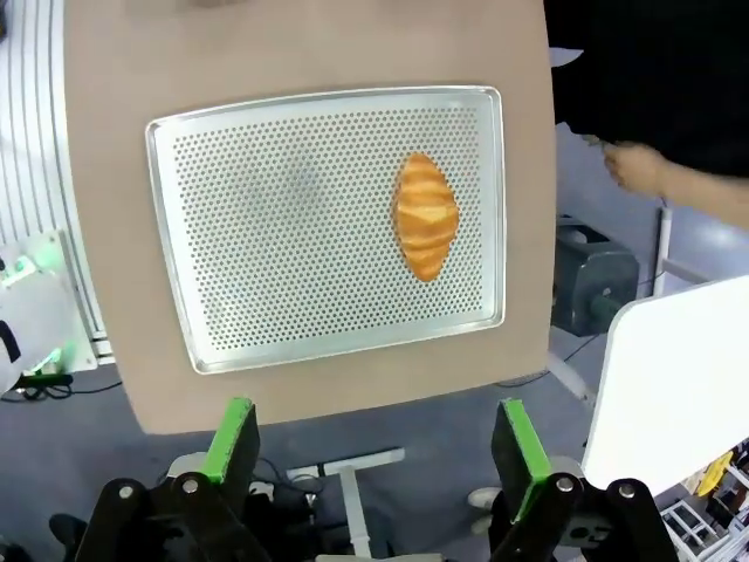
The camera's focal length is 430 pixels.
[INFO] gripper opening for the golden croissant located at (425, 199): 0.069m
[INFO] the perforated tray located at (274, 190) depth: 0.451m
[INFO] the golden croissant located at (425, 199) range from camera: 0.442m
